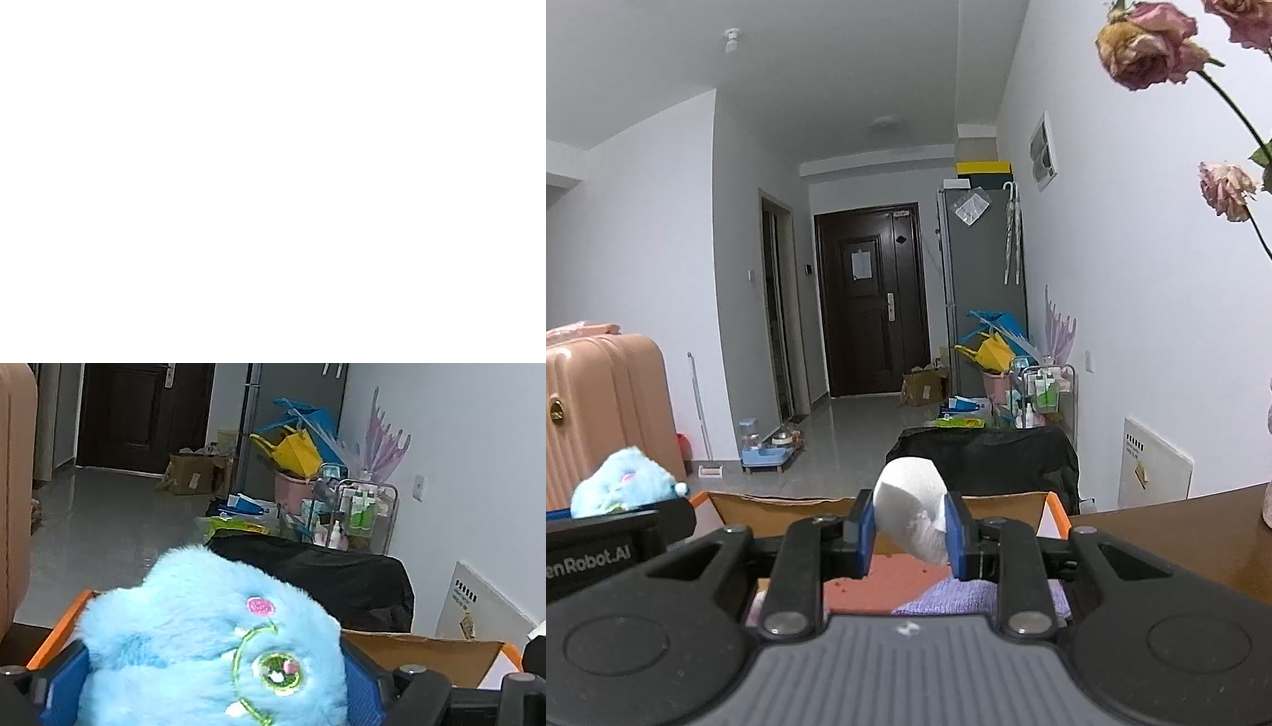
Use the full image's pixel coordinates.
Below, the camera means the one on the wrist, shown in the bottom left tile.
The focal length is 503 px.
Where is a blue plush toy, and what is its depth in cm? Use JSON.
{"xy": [217, 673], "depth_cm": 11.9}
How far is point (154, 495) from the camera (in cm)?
397.2
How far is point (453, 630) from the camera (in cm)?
126.0
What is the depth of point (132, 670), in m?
0.125
